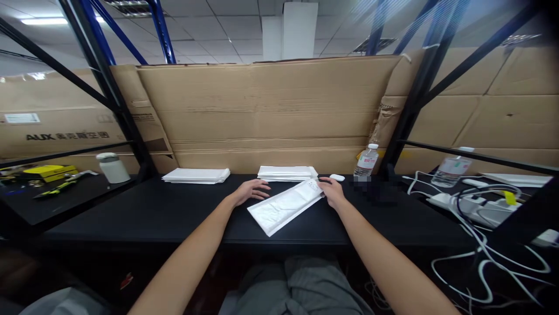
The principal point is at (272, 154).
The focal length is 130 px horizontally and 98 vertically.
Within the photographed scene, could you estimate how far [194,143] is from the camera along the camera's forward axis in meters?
0.63

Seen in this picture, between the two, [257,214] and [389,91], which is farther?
[389,91]

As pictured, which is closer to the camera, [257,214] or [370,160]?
[257,214]

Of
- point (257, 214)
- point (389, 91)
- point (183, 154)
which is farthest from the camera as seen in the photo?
point (183, 154)

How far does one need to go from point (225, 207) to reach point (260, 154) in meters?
0.35

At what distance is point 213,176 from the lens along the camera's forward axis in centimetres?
57.5

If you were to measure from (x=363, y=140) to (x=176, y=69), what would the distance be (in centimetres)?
82.9

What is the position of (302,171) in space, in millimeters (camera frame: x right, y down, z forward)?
(130, 97, 578)

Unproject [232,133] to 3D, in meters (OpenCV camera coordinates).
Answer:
(-0.180, -0.124, 0.611)

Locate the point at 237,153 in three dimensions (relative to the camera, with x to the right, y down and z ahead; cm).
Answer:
(-16.8, -0.5, 65.1)

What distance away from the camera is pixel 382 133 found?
22.42 inches

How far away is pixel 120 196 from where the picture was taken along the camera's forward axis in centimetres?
59.6

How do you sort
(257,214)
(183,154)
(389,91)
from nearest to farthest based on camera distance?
(257,214), (389,91), (183,154)

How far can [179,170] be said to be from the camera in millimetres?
619

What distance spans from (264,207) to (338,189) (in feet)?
0.78

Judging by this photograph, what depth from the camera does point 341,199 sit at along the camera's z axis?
379 millimetres

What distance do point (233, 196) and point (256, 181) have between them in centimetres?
9.6

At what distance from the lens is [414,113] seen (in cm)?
51.5

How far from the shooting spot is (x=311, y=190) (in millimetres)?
452

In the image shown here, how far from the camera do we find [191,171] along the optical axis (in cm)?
60.6

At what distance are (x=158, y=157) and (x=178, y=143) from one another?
5.86 inches

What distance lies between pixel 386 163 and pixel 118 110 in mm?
1164

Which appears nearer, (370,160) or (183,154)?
(370,160)
